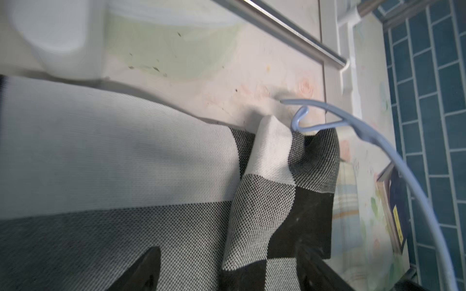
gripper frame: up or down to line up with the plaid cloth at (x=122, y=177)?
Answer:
up
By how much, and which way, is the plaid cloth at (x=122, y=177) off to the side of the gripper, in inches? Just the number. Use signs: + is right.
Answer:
-3.0
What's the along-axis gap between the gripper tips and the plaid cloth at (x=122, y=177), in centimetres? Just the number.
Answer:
3.5
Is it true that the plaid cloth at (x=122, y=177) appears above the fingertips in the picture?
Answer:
yes
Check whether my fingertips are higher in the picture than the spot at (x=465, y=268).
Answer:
yes
